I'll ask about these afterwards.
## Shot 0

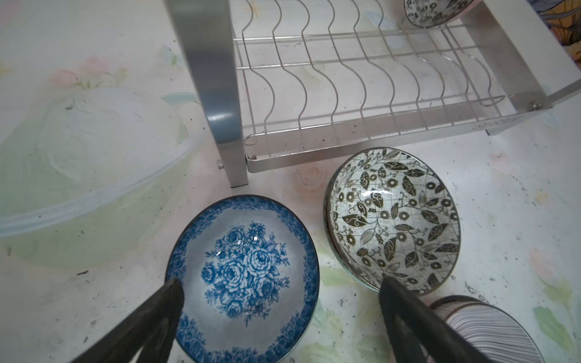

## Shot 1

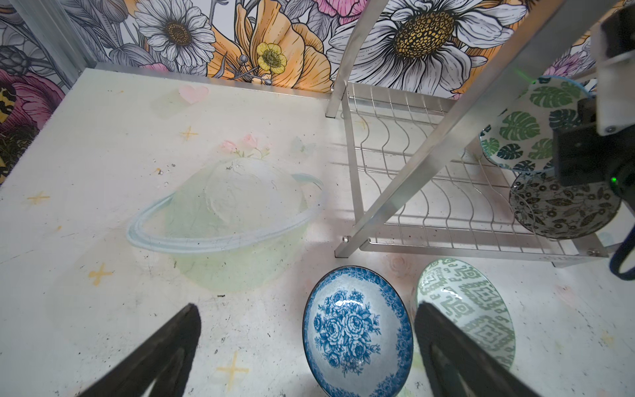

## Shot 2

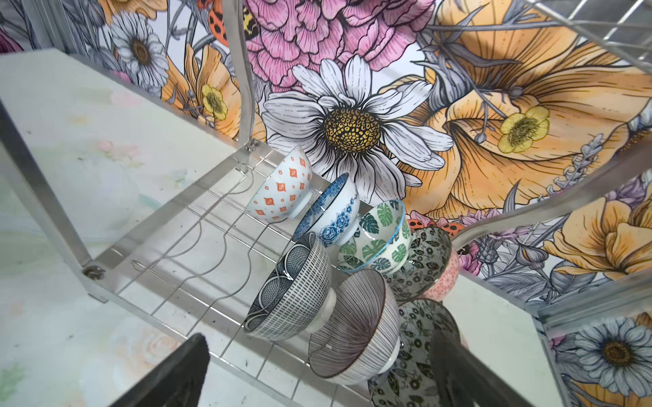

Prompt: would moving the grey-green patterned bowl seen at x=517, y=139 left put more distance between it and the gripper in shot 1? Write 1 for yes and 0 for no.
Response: 0

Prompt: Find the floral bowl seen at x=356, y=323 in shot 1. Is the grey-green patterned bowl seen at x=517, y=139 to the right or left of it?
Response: Right.

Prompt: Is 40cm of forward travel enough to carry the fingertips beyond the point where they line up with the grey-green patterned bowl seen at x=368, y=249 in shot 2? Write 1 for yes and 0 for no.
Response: 1

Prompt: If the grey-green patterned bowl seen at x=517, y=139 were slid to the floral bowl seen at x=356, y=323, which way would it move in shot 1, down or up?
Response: Down.

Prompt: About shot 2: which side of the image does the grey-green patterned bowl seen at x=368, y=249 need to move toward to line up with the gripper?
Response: Left.

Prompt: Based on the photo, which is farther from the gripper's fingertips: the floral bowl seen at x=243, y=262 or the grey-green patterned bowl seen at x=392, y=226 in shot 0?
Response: The grey-green patterned bowl.

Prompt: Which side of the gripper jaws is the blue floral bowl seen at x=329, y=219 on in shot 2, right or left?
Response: Right.

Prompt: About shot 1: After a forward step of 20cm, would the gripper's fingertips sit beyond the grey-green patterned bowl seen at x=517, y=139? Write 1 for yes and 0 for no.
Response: 0

